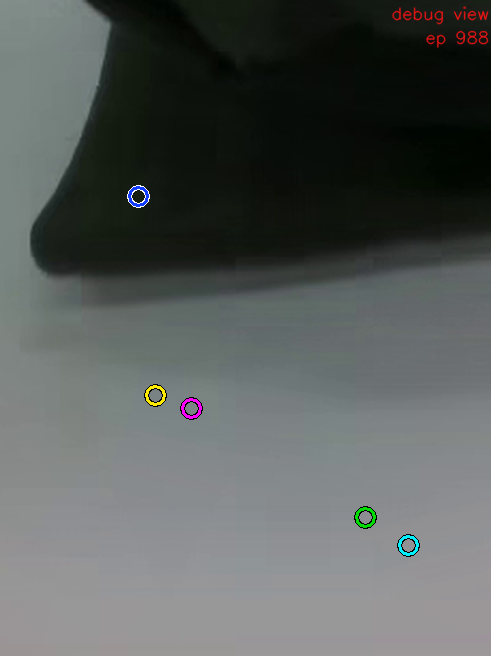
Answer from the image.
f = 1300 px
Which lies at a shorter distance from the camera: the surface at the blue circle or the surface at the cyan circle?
The surface at the cyan circle
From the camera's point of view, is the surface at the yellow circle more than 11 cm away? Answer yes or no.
Yes
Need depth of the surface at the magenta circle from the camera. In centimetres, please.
20.9 cm
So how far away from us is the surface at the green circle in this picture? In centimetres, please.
18.8 cm
